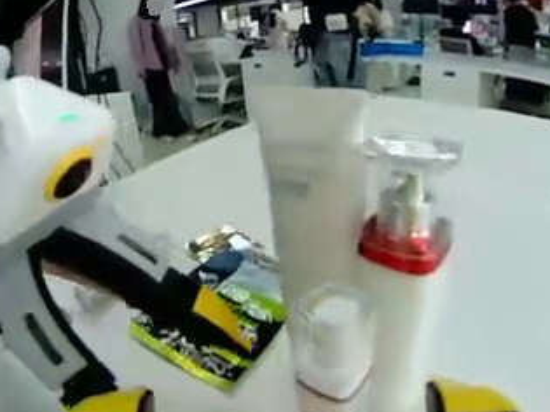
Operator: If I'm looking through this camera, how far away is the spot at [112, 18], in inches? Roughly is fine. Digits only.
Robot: 148
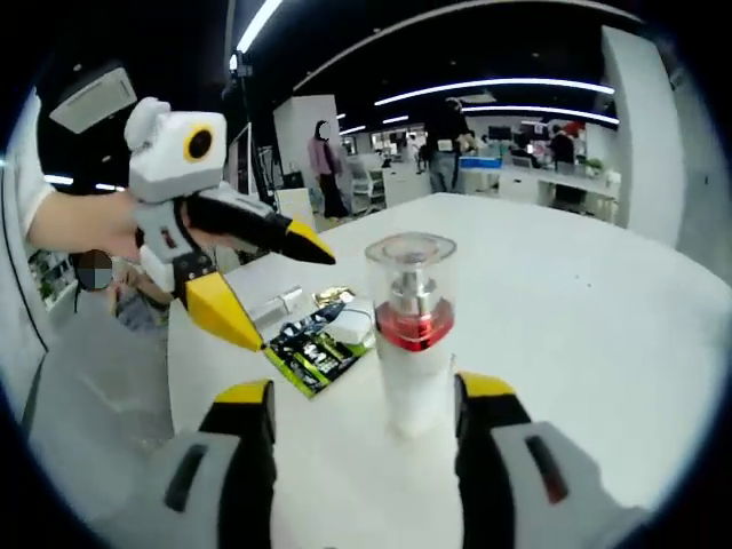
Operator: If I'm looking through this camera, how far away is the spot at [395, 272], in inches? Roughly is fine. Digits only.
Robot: 5
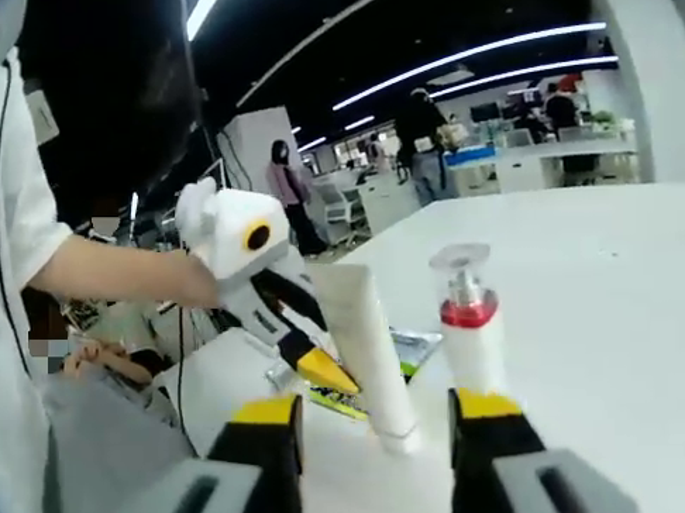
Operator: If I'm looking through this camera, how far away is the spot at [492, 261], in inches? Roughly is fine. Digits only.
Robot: 20
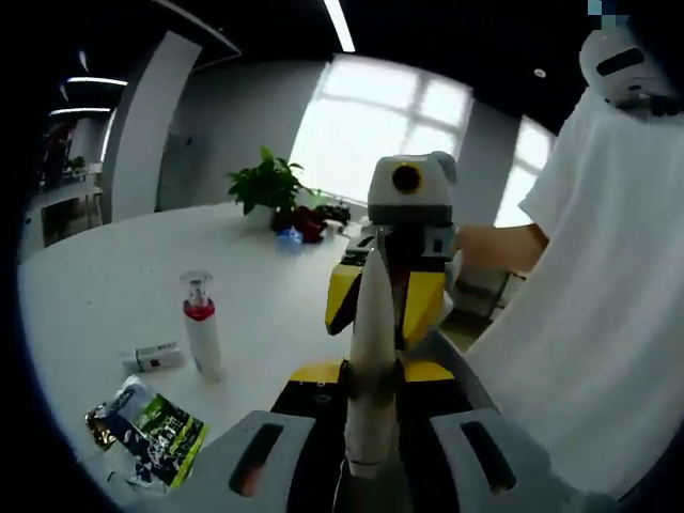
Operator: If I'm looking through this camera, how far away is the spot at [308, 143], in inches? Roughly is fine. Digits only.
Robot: 84
